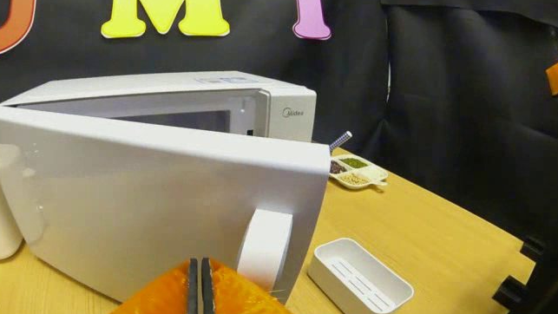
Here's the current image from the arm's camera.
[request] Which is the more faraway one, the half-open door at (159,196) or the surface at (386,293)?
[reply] surface at (386,293)
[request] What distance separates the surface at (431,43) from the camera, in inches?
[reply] 34.2
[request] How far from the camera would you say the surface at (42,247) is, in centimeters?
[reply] 21.5
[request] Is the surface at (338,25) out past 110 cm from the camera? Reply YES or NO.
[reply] NO
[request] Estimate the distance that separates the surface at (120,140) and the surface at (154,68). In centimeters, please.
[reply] 56.6
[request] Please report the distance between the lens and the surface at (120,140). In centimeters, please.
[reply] 13.9
